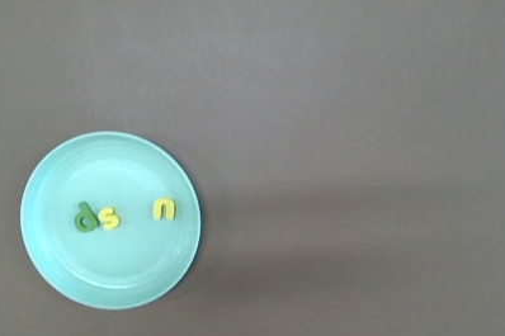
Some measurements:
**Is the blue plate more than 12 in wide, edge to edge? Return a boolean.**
False

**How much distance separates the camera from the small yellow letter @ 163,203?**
Roughly 21.6 in.

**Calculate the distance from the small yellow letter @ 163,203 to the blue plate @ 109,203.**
Roughly 2.4 in.

